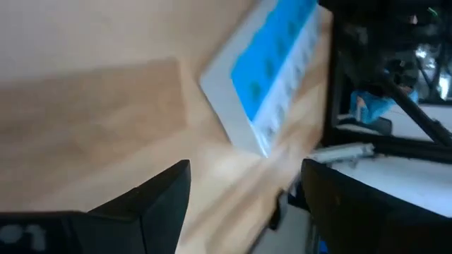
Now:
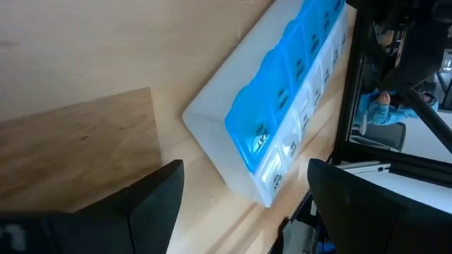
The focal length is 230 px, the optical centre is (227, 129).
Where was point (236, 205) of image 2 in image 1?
[239, 164]
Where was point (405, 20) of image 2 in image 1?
[363, 13]
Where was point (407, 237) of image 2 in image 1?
on the gripper
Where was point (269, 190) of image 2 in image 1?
[263, 143]
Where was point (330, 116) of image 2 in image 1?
[315, 102]
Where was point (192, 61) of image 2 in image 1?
[203, 43]
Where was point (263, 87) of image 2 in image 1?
[253, 61]
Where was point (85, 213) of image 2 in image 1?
on the gripper
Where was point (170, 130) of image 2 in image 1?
[190, 92]
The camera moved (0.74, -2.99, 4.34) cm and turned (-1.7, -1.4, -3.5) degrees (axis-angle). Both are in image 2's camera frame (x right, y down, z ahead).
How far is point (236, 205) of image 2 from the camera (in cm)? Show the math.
Same point in image 1: (239, 164)
Lens distortion: small
With the camera's turn undone = (239, 164) rotated by (1.7, 1.4, 3.5) degrees = (243, 158)
Disparity in y = 158 - 205 = -47 px
Pixels from centre = 158 - 129 = 29 px
Depth = (focal length * move down - pixels from centre * move ahead) / disparity = (230 * (-2.99) - 29 * 4.34) / (-47) = (-687.7 - 125.86) / (-47) = -813.56 / (-47) = 17.3 cm
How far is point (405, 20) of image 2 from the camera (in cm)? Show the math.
Same point in image 1: (363, 13)
Lens distortion: small
With the camera's turn undone = (363, 13) rotated by (1.7, 1.4, 3.5) degrees = (380, 11)
Disparity in x = 380 - 405 = -25 px
Pixels from centre = 380 - 227 = 153 px
Depth = (focal length * move right - pixels from centre * move ahead) / disparity = (230 * 0.74 - 153 * 4.34) / (-25) = (170.2 - 664.02) / (-25) = -493.82 / (-25) = 19.8 cm
